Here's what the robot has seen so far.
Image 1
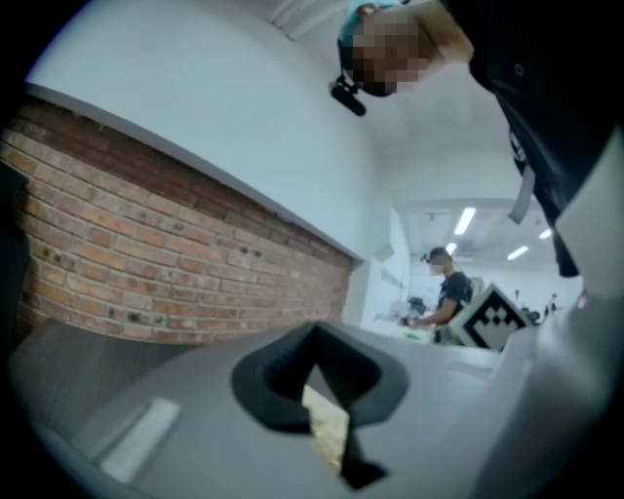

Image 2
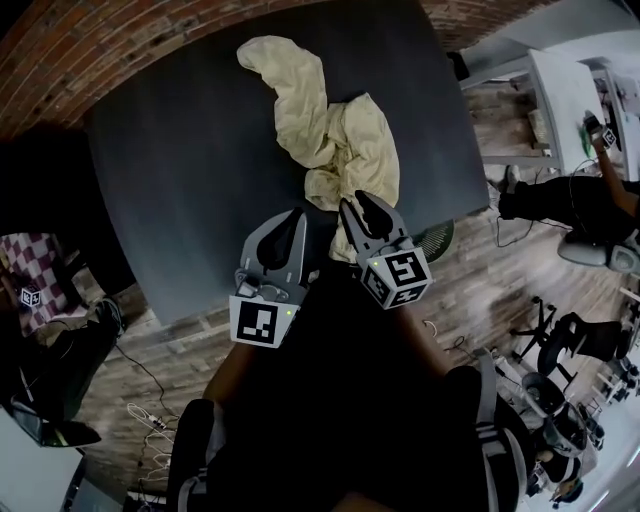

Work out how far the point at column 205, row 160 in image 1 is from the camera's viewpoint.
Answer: 35.6 cm
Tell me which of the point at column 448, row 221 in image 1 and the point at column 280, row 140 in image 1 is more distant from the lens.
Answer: the point at column 448, row 221 in image 1
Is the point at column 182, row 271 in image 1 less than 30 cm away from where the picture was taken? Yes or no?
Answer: no
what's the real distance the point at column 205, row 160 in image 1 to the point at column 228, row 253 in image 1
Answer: 36.2 cm
